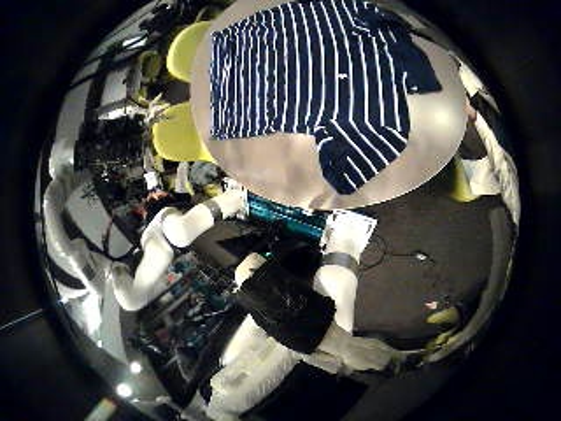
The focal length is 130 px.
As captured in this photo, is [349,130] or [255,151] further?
[255,151]

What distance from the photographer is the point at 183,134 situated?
808 mm

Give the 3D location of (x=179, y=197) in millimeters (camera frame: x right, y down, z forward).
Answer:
(-1121, -114, 1328)

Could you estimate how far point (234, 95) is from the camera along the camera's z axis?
1.003 feet

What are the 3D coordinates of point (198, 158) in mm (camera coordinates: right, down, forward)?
(-639, -402, 965)

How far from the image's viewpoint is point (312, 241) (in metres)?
0.46

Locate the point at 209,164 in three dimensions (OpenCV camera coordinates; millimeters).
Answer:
(-743, -482, 1345)

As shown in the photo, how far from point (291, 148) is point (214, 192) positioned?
1597mm

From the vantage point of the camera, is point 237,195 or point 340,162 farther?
point 237,195

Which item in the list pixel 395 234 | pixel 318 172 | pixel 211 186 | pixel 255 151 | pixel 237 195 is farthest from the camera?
pixel 211 186

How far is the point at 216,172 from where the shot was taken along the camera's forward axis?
1.44m

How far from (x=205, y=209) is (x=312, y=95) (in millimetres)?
450

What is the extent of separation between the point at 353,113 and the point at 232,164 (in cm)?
37.9

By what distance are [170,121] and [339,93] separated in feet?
3.54

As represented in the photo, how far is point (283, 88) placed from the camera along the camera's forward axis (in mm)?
240

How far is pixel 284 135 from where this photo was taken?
0.29 m

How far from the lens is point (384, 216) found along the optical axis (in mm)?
850

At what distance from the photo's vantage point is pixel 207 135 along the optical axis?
0.44 meters

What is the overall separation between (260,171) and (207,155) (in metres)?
0.84

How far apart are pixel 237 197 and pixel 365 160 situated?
1.484ft

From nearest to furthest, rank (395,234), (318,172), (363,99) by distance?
(363,99)
(318,172)
(395,234)

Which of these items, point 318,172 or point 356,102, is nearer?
point 356,102

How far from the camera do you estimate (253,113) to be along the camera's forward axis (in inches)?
12.04
